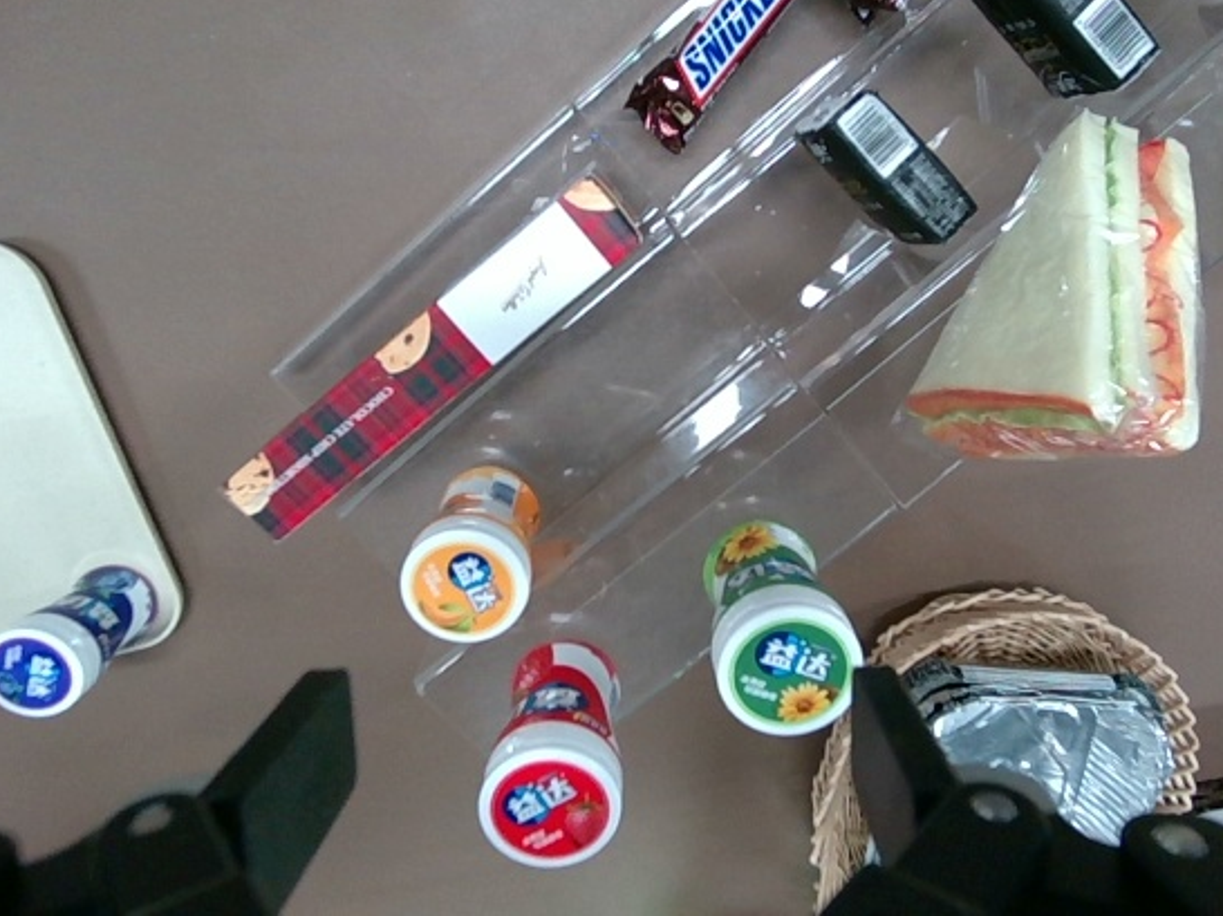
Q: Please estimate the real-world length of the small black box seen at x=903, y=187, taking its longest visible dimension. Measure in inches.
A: 2.9
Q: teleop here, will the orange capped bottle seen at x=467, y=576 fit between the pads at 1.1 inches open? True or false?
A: False
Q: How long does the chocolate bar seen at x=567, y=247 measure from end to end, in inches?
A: 9.2
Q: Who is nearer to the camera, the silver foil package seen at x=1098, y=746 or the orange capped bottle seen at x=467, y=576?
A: orange capped bottle
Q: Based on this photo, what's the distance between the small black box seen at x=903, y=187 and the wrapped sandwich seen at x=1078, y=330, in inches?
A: 4.3
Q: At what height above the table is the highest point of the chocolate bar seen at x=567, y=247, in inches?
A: 4.4
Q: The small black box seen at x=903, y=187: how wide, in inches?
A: 1.5
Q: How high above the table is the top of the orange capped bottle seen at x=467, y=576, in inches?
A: 6.8
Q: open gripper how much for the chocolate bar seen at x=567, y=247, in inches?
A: 1.6
